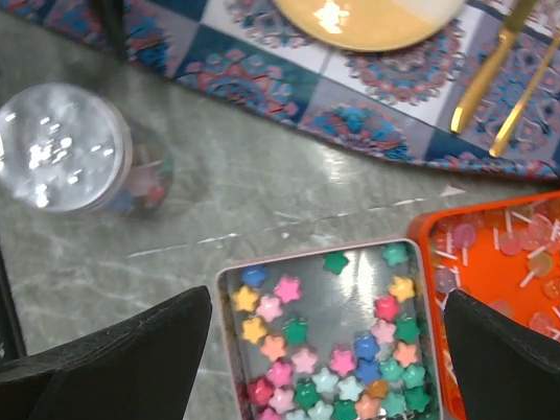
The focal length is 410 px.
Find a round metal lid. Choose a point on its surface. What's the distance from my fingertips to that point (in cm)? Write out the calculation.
Where the fingertips would meet: pixel (324, 299), depth ≈ 14.9 cm
Round metal lid: pixel (61, 143), depth ≈ 26.7 cm
Forward = object depth − fingertip depth = 26.7 − 14.9 = 11.8 cm
Right of the fingertips ≈ -17.8 cm
Down from the fingertips ≈ -8.7 cm
Straight-line distance = √(forward² + right² + down²) = √(11.8² + (-17.8)² + (-8.7)²) = 23.1 cm
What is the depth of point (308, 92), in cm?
37.3
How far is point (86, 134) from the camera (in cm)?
26.8
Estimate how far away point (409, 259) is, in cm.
38.1
